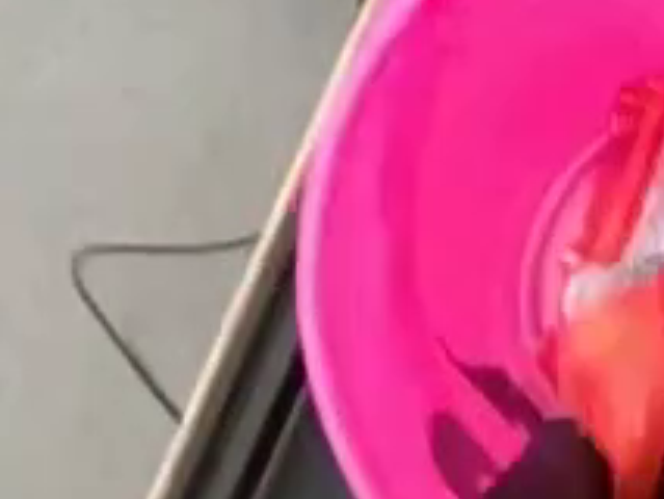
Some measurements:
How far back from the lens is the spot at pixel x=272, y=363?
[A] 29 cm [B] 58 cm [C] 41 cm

A

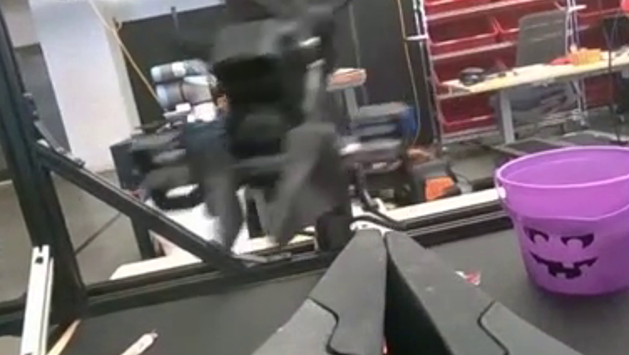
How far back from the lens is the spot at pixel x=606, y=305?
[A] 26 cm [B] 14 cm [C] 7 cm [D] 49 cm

D

